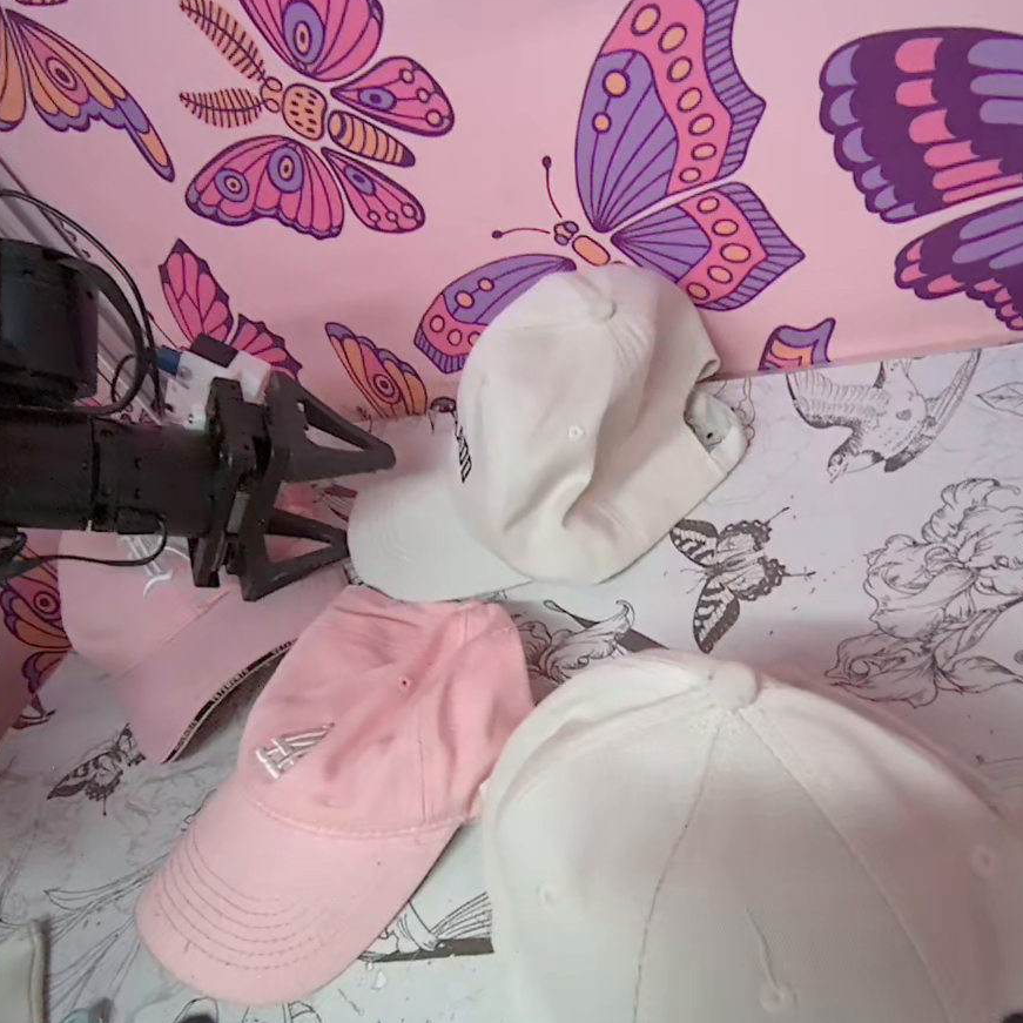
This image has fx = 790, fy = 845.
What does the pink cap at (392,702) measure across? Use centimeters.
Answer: 11.4 cm
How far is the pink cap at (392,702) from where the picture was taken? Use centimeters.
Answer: 39.2 cm
